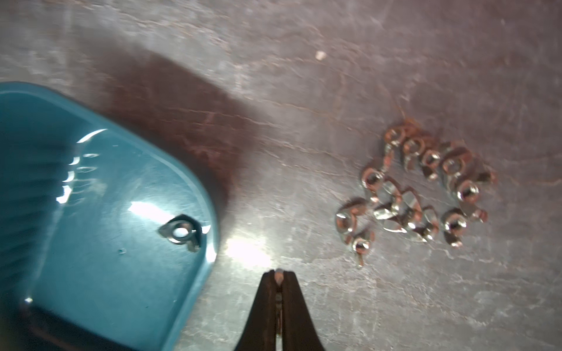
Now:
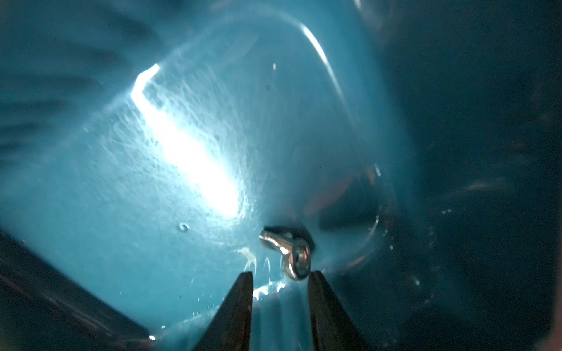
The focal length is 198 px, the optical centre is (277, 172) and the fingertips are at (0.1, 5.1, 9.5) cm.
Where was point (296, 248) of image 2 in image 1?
[172, 230]
